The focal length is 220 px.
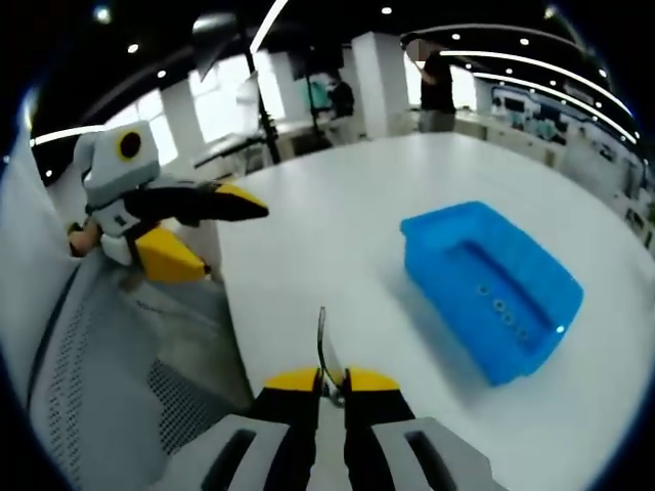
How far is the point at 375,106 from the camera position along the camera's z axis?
3.160m

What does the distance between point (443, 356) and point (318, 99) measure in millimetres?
1934

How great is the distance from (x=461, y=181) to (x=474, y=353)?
0.383 meters

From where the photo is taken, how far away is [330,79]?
5.289ft

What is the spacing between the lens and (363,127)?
3814 mm

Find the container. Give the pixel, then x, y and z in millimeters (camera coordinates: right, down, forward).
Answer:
[491,287], at (165, 27, 178)

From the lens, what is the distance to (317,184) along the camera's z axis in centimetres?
44.1

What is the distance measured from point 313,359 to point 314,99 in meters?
1.928

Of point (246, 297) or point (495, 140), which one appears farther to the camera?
point (495, 140)

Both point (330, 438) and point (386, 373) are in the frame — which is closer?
point (330, 438)

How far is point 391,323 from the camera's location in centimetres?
17.8

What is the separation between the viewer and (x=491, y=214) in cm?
19.0

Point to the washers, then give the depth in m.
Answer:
[501, 305], 0.159 m

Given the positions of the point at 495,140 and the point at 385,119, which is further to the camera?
the point at 385,119

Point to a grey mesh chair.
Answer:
(124, 389)

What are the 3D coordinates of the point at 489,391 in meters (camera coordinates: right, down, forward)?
(0.122, 0.099, 0.111)

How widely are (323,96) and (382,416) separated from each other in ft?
6.431

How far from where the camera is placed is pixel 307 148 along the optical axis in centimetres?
237.7

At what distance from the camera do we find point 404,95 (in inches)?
117.21

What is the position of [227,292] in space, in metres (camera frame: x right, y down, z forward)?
(-0.122, 0.036, 0.236)
